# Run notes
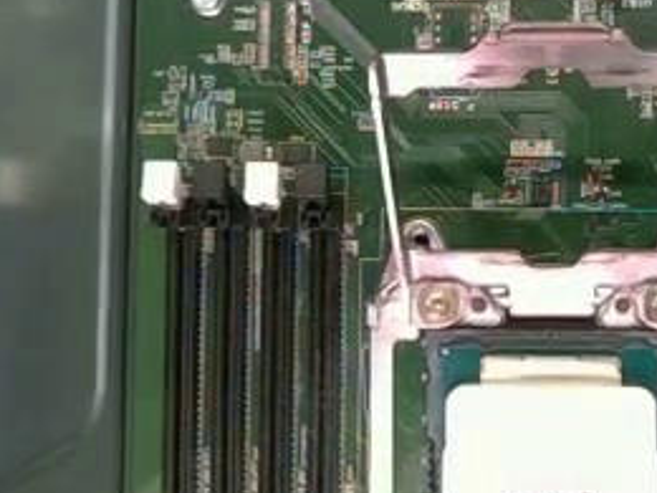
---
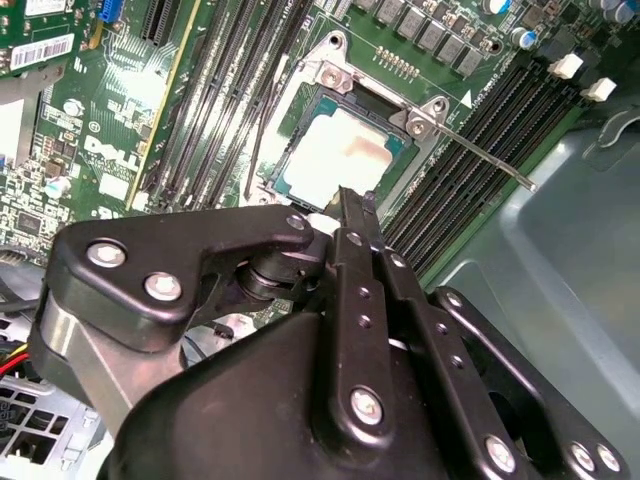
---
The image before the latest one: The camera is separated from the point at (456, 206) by 211 millimeters.
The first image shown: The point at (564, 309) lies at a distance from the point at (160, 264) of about 86 millimeters.
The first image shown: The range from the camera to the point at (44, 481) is 202 millimeters.
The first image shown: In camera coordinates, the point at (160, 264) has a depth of 223 millimeters.
